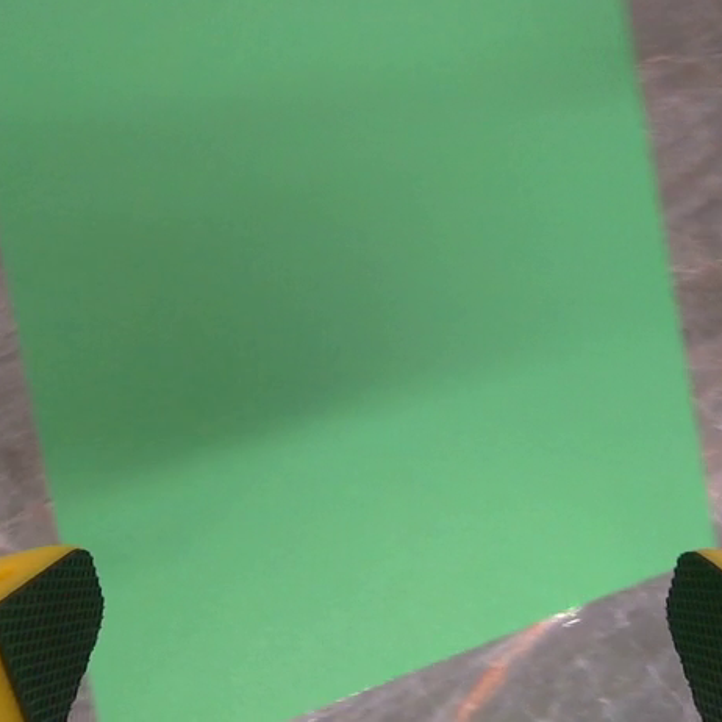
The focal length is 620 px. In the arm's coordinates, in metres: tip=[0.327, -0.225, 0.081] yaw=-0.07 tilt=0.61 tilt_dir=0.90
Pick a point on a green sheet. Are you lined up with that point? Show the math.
Green sheet: at (332, 233)
Going straight down, the gripper lands at: (287, 495)
Offset right in the picture ≈ 0.012 m
Offset up in the picture ≈ 0.069 m
Picture right, in the arm's axes = (cos(yaw), sin(yaw)) = (cos(-0.07), sin(-0.07)) = (0.998, -0.070)
Picture up, in the arm's axes = (-sin(yaw), cos(yaw)) = (0.070, 0.998)
Move = offset right · picture right + offset up · picture up = 0.012 · (0.998, -0.070) + 0.069 · (0.070, 0.998) = (0.017, 0.068) m
Goal = tip + move = (0.327, -0.225) + (0.017, 0.068) = (0.344, -0.157) m
Distance to move = √(0.017² + 0.068²) = 0.070 m
Lined up (within 0.02 m)? 0.070 ≥ 0.02, so no
